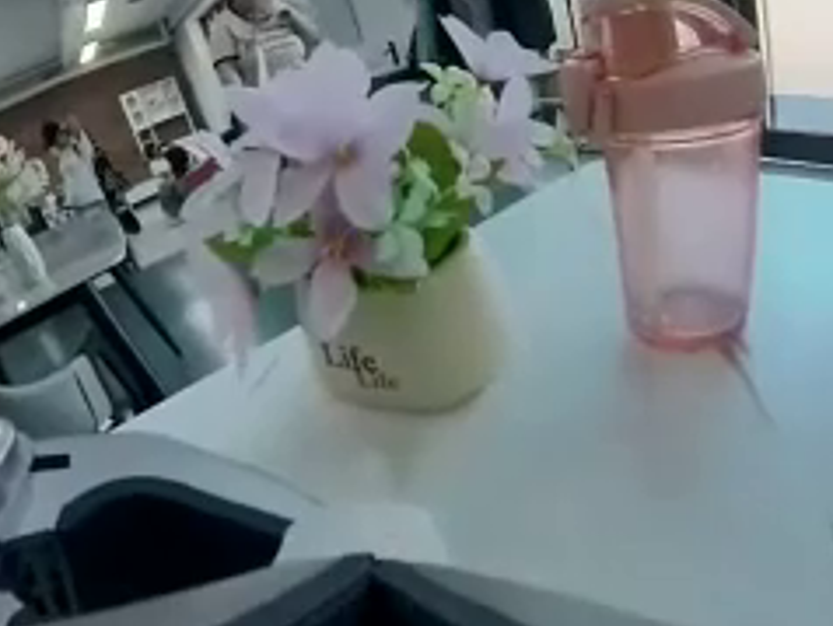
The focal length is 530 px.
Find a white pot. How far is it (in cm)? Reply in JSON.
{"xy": [432, 344], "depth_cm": 27.6}
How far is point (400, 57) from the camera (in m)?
3.649
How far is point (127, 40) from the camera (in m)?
4.880
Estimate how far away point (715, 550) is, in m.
0.169
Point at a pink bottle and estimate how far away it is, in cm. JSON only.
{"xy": [666, 71], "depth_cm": 19.5}
